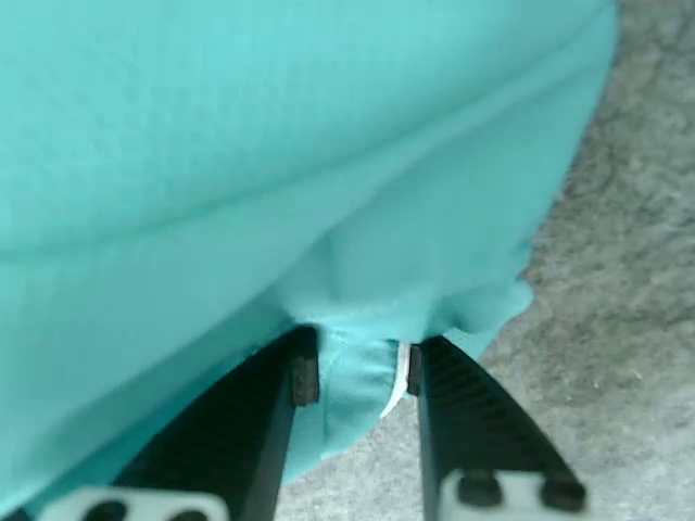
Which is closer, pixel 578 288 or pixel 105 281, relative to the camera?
pixel 105 281

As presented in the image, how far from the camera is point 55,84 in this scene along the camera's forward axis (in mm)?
79

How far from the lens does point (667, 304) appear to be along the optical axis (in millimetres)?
137

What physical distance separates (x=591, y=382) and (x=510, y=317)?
0.047 m

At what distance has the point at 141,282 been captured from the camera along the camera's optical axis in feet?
0.321

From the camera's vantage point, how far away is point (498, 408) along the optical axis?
98 mm

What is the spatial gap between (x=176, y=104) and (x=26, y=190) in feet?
0.100

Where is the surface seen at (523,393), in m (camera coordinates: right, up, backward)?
(0.057, -0.042, -0.156)

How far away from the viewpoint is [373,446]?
6.54 inches

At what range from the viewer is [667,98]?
98 millimetres

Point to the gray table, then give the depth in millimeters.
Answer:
[641,327], 142 millimeters

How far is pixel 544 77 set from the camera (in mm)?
89

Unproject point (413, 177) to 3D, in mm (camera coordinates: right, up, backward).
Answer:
(14, 17, -100)

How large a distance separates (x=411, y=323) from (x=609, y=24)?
0.076m

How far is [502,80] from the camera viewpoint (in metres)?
0.089

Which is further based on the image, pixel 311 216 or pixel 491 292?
pixel 491 292

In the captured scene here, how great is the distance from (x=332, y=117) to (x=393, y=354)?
0.070m

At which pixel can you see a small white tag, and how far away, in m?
(393, 399), 0.144 m

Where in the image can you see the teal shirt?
(272, 164)

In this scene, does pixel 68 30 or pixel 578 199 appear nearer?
pixel 68 30
